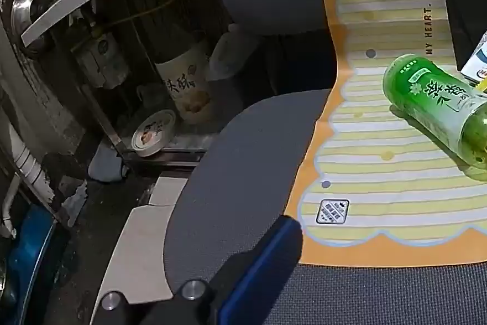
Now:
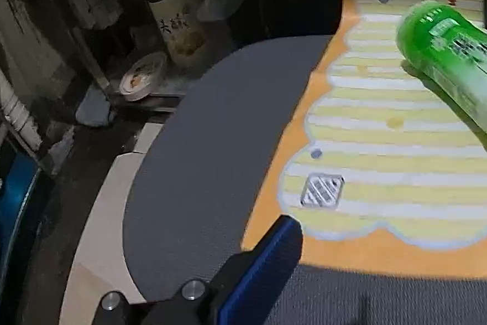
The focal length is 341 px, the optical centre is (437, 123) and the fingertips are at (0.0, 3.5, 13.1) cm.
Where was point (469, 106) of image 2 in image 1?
[443, 136]
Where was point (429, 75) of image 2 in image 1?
[411, 115]
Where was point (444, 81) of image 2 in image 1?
[422, 118]
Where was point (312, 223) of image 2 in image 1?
[326, 236]
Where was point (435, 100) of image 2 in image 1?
[419, 135]
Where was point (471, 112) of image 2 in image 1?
[445, 141]
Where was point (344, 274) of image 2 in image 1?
[352, 271]
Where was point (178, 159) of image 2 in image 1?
[209, 199]
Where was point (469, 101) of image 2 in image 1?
[442, 132]
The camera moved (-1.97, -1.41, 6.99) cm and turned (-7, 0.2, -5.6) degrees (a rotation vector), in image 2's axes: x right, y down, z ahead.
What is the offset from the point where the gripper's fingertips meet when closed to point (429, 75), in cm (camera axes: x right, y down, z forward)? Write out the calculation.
Match in image 1: (411, 115)
Lens distortion: small
With the camera's turn undone = (411, 115) rotated by (7, -0.2, 5.6) degrees = (412, 70)
Shift in x = 412 - 429 = -17 px
Pixels from centre = 412 - 437 = -25 px
Depth = (focal length · move right - pixels from centre · move ahead) / shift = (341 · (-1.97) - (-25) · 6.99) / (-17) = (-671.77 - (-174.75)) / (-17) = -497.02 / (-17) = 29.2 cm
Right of the camera = (x - centre x) · depth / focal length = (429 - 437) · 29.2 / 341 = -0.7 cm
Down from the camera = (y - centre y) · depth / focal length = (75 - 123) · 29.2 / 341 = -4.1 cm
Offset = (right, down, depth) - fingertips = (-0.7, -4.1, 29.2) - (0.0, 3.5, 13.1) = (-0.7, -7.6, 16.1) cm
Between the fingers? no
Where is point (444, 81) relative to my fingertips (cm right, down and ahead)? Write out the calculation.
Match in image 1: (422, 118)
Lens distortion: small
With the camera's turn undone = (422, 118) rotated by (7, -0.2, 5.6) degrees = (423, 75)
Shift in x = 423 - 444 = -21 px
Pixels from centre = 423 - 437 = -14 px
Depth = (focal length · move right - pixels from centre · move ahead) / shift = (341 · (-1.97) - (-14) · 6.99) / (-21) = (-671.77 - (-97.86)) / (-21) = -573.91 / (-21) = 27.3 cm
Right of the camera = (x - centre x) · depth / focal length = (444 - 437) · 27.3 / 341 = 0.6 cm
Down from the camera = (y - centre y) · depth / focal length = (81 - 123) · 27.3 / 341 = -3.4 cm
Offset = (right, down, depth) - fingertips = (0.6, -3.4, 27.3) - (0.0, 3.5, 13.1) = (0.6, -6.9, 14.2) cm
Between the fingers? no
